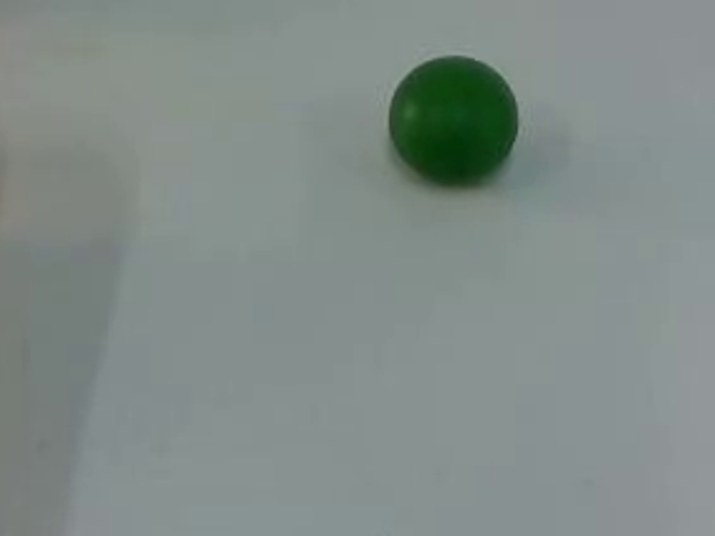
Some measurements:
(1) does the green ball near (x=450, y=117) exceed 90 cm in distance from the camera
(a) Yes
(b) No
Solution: (b)
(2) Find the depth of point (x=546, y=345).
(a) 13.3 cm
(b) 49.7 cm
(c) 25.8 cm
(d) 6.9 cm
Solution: (b)
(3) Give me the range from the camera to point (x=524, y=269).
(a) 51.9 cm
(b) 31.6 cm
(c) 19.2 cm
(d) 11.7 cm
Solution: (a)
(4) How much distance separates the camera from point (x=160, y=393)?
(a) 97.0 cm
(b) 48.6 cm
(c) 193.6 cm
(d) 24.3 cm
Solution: (b)
